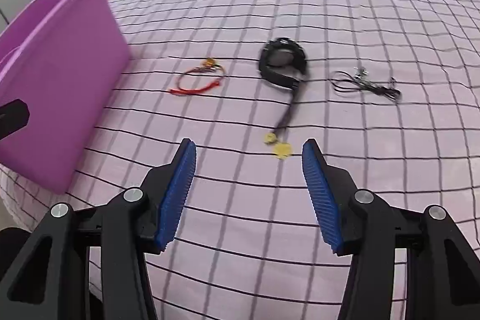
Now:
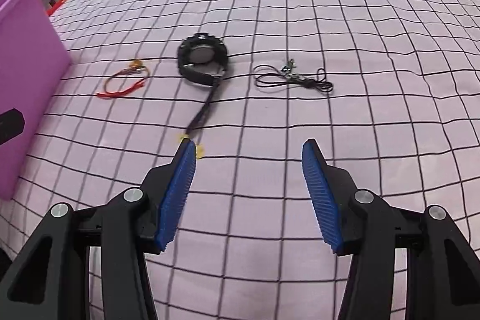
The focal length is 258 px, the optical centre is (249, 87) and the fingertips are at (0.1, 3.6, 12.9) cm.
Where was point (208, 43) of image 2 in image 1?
[289, 47]
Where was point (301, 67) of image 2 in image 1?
[372, 75]
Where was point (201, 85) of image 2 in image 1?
[281, 87]
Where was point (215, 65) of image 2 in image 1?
[291, 68]
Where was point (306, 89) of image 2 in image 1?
[377, 96]
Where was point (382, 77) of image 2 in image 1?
[439, 88]
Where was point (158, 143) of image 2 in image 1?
[242, 140]
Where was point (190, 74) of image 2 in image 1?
[271, 75]
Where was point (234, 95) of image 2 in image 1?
[313, 97]
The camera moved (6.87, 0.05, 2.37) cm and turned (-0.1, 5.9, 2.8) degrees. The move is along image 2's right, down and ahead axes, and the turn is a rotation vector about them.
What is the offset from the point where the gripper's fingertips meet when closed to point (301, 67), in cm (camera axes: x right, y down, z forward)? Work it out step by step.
Same point in image 1: (372, 75)
Lens distortion: too large to triangulate
Estimated depth ≈ 31.7 cm
Right of the camera ≈ 6.6 cm
Down from the camera ≈ -2.5 cm
From the fingertips = (right, down, depth) − fingertips = (6.6, -2.5, 31.7) − (0.1, 3.6, 12.9) = (6.5, -6.1, 18.8) cm
Between the fingers? no
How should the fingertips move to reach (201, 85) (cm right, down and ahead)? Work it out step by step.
Same point in image 1: (281, 87)
Lens distortion: small
Corrected for the turn = (281, 87) rotated by (0.1, -5.9, -2.8) degrees = (254, 86)
Parallax in x = 254 − 201 = 53 px
Pixels from centre = 254 − 249 = 5 px
Depth = (focal length × move right − pixels from centre × move ahead) / parallax = (258 × 6.87 − 5 × 2.37) / 53 = (1772.46 − 11.85) / 53 = 1760.61 / 53 = 33.2 cm
Right of the camera = (x − centre x) × depth / focal length = (201 − 249) × 33.2 / 258 = -6.2 cm
Down from the camera = (y − centre y) × depth / focal length = (85 − 87) × 33.2 / 258 = -0.3 cm
From the fingertips = (right, down, depth) − fingertips = (-6.2, -0.3, 33.2) − (0.1, 3.6, 12.9) = (-6.3, -3.9, 20.3) cm
Between the fingers? no
